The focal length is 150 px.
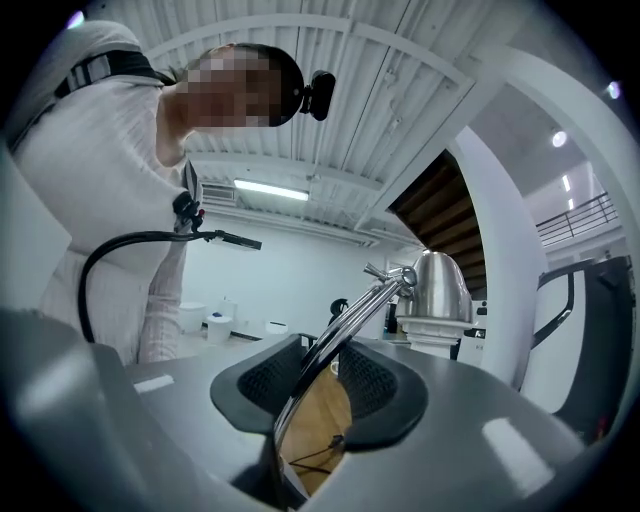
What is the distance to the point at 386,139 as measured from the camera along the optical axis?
133.0cm

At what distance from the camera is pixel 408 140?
1260mm

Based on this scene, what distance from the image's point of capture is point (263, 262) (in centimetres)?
299.5

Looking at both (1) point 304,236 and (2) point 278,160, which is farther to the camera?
(1) point 304,236

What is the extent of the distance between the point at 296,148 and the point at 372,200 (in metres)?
1.327

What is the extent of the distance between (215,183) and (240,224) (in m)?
1.027

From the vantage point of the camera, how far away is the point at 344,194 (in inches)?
94.63

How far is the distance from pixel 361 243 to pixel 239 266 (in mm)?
2690

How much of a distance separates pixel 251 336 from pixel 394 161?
3653mm

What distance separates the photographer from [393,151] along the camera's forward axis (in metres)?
1.449

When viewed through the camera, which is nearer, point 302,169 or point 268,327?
point 302,169

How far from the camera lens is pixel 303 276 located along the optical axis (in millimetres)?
3063

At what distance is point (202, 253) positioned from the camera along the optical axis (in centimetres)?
277.2

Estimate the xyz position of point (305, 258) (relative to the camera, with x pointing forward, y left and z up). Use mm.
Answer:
(3161, 330, 50)

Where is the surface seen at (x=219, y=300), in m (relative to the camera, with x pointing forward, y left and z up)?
(2.624, 2.011, -0.783)

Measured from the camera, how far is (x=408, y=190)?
6.114 feet

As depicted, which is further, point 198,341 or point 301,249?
point 301,249
